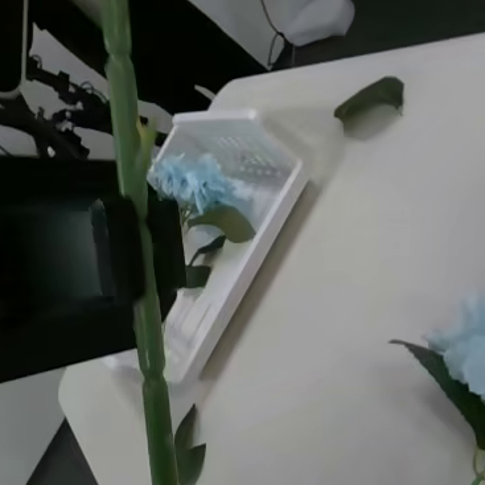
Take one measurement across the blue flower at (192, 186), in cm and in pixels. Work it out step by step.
Physical size ≈ 7.3 cm
Opposite edges: (192, 160), (192, 213)
Size in pixels = 213 - 160 = 53 px
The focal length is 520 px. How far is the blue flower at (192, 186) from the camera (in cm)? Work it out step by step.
Depth = focal length × physical size / size in pixels = 520 × 7.3 / 53 = 71.6 cm
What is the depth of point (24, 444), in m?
2.592
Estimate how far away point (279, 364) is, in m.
0.587
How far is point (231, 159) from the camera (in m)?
0.788
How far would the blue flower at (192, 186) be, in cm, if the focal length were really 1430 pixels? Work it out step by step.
Depth = focal length × physical size / size in pixels = 1430 × 7.3 / 53 = 197.0 cm
